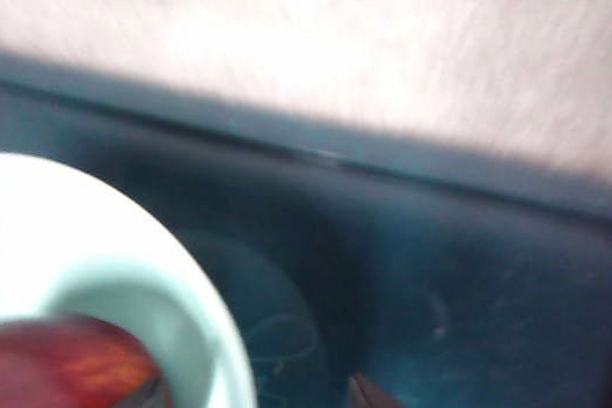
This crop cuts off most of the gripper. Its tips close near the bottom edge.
In the wrist camera image, what side-to-side and up-down translation aligns the tool tip with the dark rectangular tray at <451, 286>?
You'd go 5.3 centimeters to the right and 1.6 centimeters up.

Forward distance along the gripper's pointing direction, fingertips to the dark rectangular tray at <451, 286>?
It's 2.7 centimeters.

